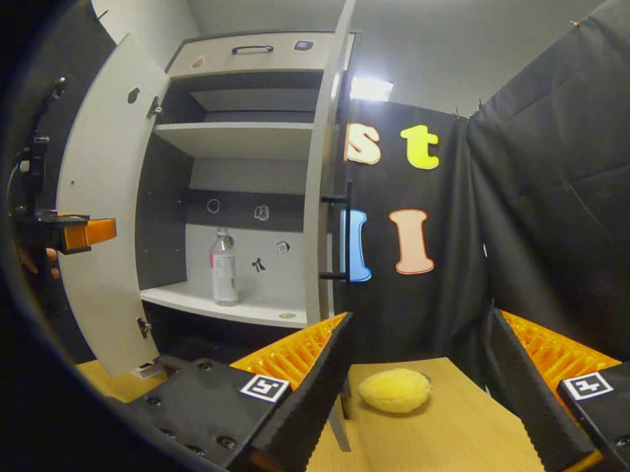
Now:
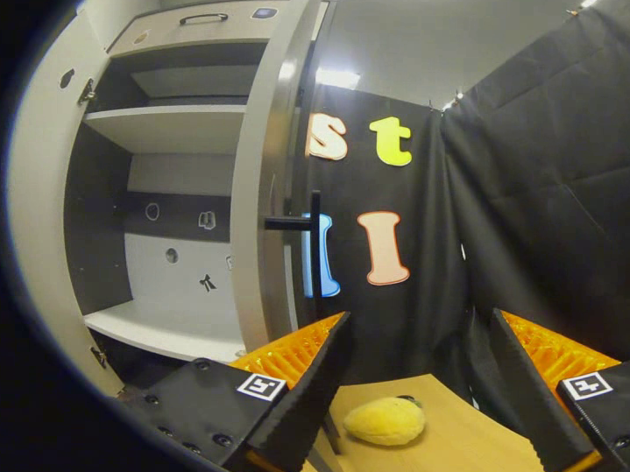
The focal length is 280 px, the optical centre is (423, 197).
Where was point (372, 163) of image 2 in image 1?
[403, 167]
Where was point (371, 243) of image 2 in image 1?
[400, 237]
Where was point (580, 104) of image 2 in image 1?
[580, 112]
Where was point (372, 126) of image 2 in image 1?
[403, 134]
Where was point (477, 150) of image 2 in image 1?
[497, 154]
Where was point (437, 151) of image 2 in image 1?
[463, 155]
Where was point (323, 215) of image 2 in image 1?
[357, 212]
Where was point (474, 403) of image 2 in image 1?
[486, 389]
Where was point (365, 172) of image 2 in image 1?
[397, 174]
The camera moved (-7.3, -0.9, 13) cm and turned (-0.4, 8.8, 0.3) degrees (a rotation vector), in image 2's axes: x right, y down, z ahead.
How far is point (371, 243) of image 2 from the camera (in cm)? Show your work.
Same point in image 1: (400, 237)
Lens distortion: too large to triangulate
Depth ≈ 93.9 cm
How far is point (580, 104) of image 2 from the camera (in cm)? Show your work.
Same point in image 1: (580, 112)
Lens distortion: too large to triangulate
Depth ≈ 62.4 cm
